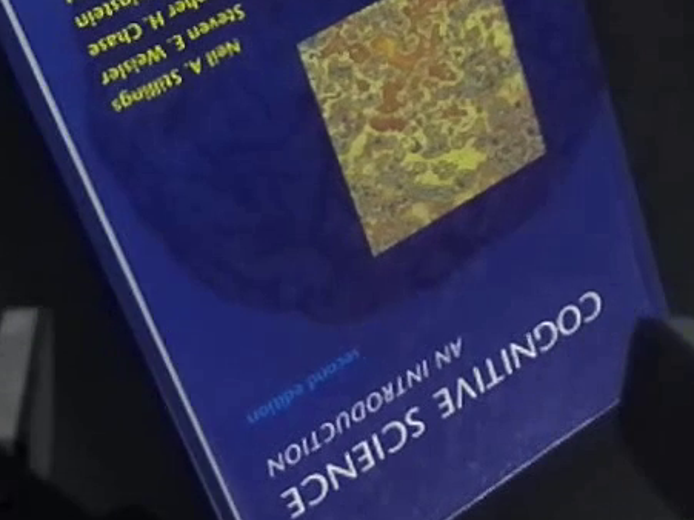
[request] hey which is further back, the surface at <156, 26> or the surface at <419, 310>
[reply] surface at <419, 310>
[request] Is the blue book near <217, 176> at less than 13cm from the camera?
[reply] no
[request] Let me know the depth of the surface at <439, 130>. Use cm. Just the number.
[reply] 34.9
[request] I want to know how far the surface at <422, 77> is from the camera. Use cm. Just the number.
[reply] 34.2
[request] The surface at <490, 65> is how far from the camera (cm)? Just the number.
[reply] 35.6
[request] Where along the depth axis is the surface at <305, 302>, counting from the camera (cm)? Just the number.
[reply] 33.5
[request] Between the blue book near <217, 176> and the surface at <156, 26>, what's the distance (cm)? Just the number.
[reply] 4.8
